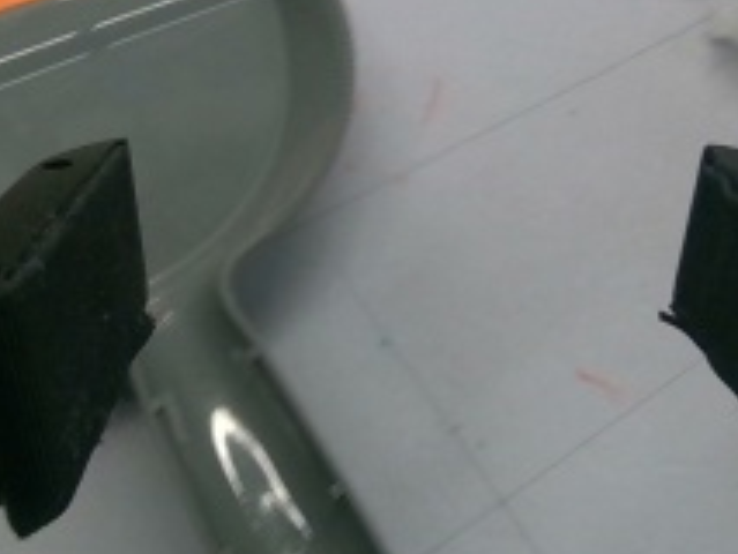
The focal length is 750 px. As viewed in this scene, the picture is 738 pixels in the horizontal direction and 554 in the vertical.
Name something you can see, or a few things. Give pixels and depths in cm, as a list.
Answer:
- grey dustpan (64, 88): 22.9 cm

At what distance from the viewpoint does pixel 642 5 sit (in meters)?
0.262

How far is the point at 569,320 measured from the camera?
0.666 ft

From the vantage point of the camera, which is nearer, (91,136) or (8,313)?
(8,313)

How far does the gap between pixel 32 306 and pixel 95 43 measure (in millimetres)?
191

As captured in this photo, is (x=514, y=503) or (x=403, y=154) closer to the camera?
(x=514, y=503)

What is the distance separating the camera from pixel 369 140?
22.7cm

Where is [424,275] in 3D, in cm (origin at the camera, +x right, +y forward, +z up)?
(1.5, 20.7, 0.1)

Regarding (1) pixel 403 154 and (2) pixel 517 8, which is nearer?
(1) pixel 403 154

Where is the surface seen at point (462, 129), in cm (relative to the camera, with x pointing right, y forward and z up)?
(2.9, 23.1, 4.5)

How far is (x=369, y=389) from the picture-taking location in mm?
192

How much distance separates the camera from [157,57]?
238 mm

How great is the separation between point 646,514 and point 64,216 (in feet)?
0.503

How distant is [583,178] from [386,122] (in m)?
0.062

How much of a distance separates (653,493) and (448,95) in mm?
130

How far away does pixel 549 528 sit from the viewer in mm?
178

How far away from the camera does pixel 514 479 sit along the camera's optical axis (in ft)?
0.599

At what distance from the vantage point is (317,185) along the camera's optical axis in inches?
8.44
